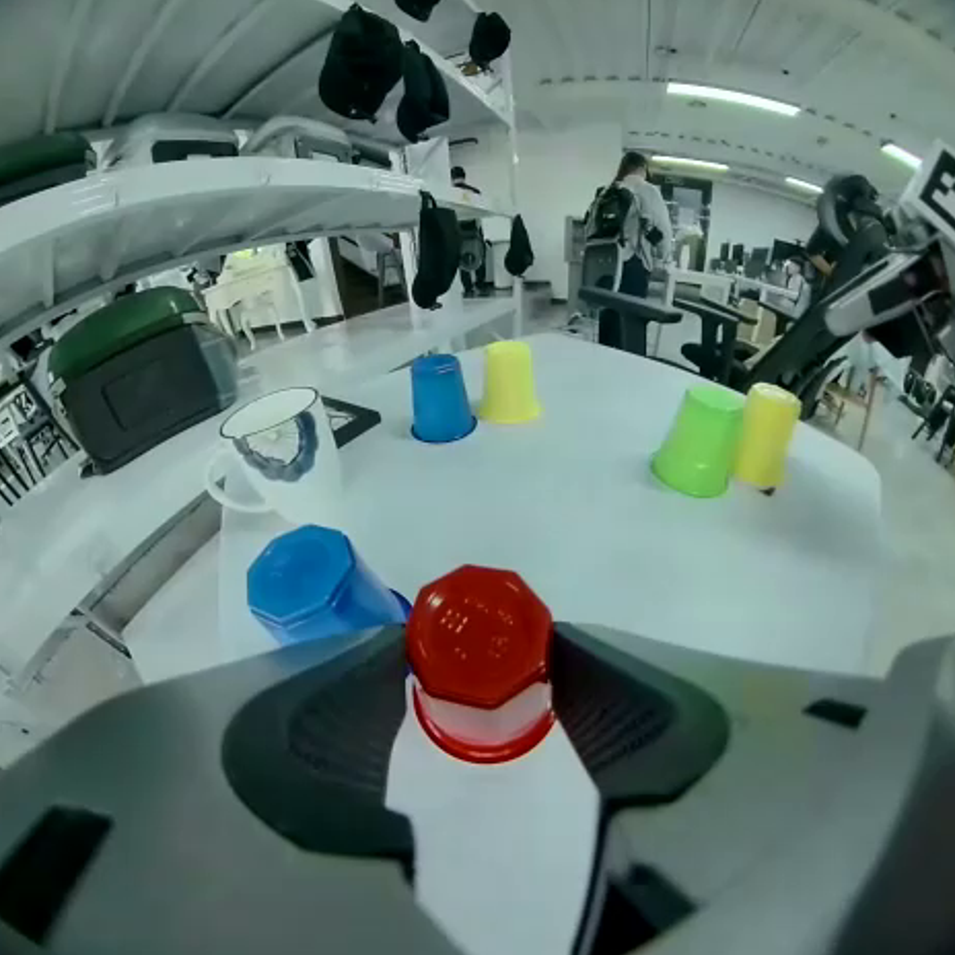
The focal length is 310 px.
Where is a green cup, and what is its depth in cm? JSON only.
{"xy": [696, 457], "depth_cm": 21.6}
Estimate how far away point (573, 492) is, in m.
0.25
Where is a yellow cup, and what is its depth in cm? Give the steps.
Position in the image: (509, 402)
Edges: (509, 340), (509, 422)
Span in the image = 422 − 340 = 82 px
Actual span ≈ 8.9 cm
Depth = focal length × actual span ÷ span in the image = 310 × 8.9 ÷ 82 = 33.6 cm
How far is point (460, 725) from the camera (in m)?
0.09
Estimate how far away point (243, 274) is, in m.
2.49
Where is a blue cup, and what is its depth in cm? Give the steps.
Position in the image: (441, 408)
Edges: (444, 355), (444, 441)
Span in the image = 441 − 355 = 86 px
Actual span ≈ 8.7 cm
Depth = focal length × actual span ÷ span in the image = 310 × 8.7 ÷ 86 = 31.4 cm
